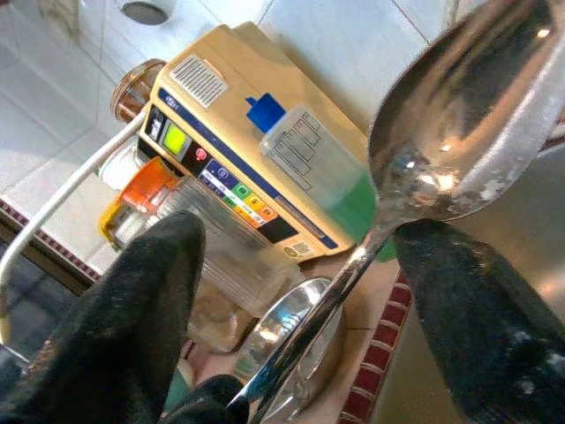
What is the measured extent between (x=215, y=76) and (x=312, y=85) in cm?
12.5

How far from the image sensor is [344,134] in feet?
1.346

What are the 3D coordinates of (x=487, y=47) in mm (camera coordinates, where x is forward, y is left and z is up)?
(90, -53, 42)

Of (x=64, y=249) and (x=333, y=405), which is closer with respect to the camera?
(x=333, y=405)

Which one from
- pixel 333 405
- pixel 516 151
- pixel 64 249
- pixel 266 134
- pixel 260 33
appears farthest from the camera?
pixel 64 249

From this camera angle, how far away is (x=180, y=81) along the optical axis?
0.339 m

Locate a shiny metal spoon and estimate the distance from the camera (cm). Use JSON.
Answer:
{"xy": [440, 141], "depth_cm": 9.8}

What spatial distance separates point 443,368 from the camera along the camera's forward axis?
0.073 m

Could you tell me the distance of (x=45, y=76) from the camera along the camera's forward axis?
2.784 ft

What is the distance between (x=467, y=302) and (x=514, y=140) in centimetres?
4.9

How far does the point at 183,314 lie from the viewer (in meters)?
0.078

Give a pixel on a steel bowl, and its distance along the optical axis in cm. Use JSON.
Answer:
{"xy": [281, 321], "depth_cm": 38.0}

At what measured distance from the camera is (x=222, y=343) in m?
0.476

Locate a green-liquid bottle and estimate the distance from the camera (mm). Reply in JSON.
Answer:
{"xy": [309, 168], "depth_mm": 318}

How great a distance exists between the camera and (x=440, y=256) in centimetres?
7.8

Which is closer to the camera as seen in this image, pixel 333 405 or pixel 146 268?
pixel 146 268

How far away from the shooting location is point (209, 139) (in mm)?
365

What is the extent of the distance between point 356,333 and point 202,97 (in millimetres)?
261

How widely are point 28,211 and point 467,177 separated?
3.159 feet

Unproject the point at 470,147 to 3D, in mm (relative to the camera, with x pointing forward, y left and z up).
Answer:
(95, -51, 17)
